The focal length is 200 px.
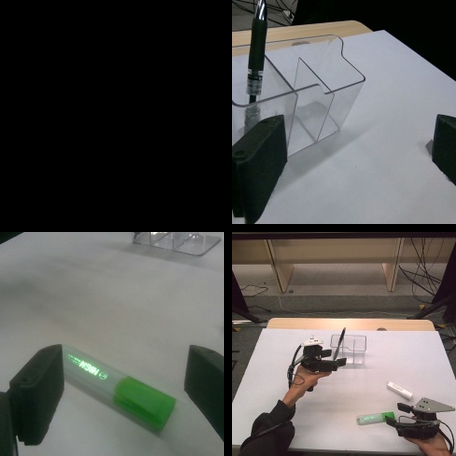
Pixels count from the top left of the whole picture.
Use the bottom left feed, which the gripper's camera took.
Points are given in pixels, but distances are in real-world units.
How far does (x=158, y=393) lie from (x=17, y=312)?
0.732 feet

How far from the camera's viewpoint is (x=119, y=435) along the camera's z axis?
0.14 m

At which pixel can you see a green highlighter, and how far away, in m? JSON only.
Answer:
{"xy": [114, 386], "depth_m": 0.155}

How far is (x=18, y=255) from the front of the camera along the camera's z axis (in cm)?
41.0

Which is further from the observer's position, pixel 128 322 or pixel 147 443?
pixel 128 322

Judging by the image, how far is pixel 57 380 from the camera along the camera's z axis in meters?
0.09

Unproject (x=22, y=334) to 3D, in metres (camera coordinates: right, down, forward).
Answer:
(-0.109, -0.011, 0.241)

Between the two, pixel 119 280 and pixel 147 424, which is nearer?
pixel 147 424

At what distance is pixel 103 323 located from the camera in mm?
226

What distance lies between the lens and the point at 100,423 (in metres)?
0.15

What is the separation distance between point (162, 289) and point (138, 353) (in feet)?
0.33

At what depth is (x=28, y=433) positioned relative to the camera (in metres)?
0.07

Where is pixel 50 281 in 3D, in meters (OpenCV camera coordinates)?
(-0.095, -0.096, 0.312)

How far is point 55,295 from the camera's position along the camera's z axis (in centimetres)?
28.3

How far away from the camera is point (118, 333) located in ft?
0.69

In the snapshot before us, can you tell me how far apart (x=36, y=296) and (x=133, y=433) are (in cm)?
23.5

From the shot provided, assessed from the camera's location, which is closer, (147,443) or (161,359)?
(147,443)

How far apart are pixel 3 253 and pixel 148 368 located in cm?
44.1
